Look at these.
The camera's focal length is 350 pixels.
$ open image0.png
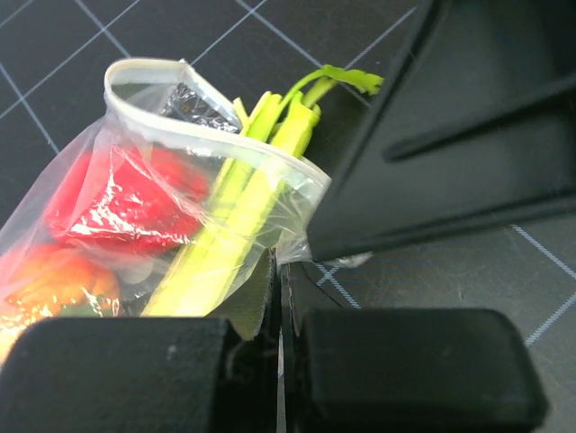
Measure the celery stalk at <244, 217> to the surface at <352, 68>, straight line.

roughly 6.2 inches

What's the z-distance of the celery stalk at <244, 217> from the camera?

roughly 7.9 inches

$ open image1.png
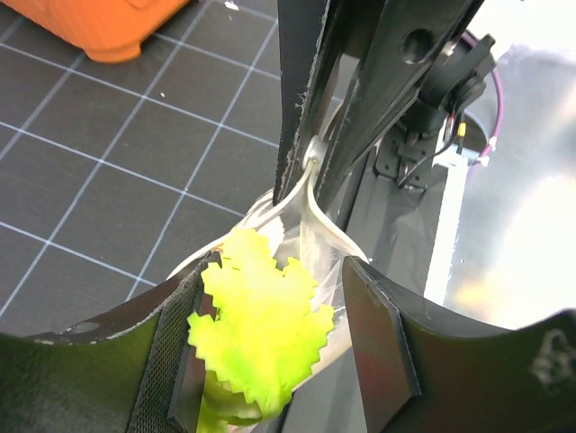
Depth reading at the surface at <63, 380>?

roughly 2.0 inches

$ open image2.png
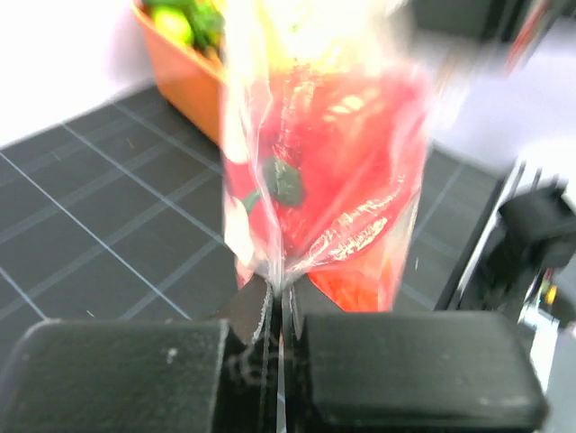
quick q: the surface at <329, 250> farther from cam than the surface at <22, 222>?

no

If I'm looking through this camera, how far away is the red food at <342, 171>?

roughly 5.5 inches

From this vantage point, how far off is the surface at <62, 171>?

roughly 21.9 inches

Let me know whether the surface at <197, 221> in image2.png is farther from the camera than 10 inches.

yes

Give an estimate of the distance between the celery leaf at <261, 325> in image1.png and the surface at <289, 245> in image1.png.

roughly 1.7 inches

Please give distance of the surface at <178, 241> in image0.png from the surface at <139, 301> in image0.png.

roughly 1.6 inches

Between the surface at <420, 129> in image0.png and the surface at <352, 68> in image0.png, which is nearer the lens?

the surface at <420, 129> in image0.png

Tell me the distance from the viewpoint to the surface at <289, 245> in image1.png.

roughly 5.9 inches

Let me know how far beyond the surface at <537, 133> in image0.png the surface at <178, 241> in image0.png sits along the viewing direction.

roughly 5.3 inches

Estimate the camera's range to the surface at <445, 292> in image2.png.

roughly 18.8 inches

